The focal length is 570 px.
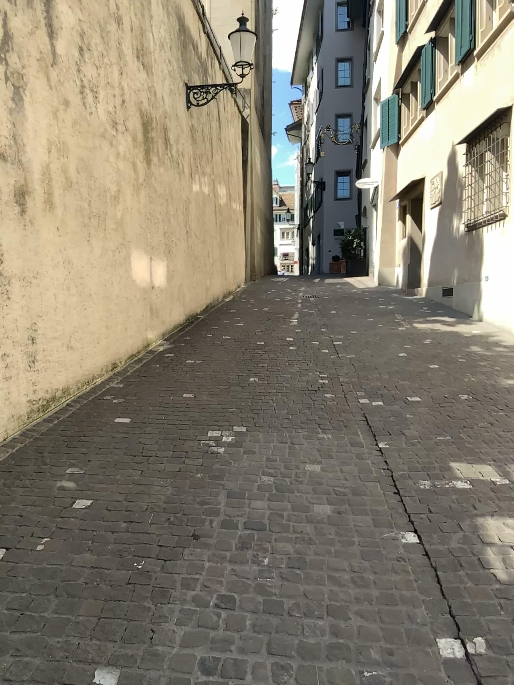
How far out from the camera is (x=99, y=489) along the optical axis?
317 cm

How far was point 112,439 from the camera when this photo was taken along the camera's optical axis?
3.98 metres

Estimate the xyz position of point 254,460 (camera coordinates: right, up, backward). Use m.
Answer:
(-0.02, -0.78, -3.71)

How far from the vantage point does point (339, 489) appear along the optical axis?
3314mm

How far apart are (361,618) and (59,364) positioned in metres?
3.25

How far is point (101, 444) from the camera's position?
3863 mm

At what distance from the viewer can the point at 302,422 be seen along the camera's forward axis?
176 inches

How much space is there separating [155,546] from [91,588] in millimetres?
403

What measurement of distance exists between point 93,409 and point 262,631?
292cm

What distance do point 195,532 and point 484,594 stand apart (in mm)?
1315

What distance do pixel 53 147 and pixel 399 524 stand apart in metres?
3.91

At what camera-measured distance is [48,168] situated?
4566 mm

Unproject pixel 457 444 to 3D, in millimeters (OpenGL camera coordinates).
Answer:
(1386, -720, -3969)

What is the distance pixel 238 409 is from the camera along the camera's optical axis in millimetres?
4766

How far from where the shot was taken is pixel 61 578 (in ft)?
7.73

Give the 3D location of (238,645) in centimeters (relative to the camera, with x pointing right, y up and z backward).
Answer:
(-7, -108, -203)

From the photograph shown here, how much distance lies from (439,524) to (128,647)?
1.67m

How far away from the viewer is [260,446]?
12.9 ft
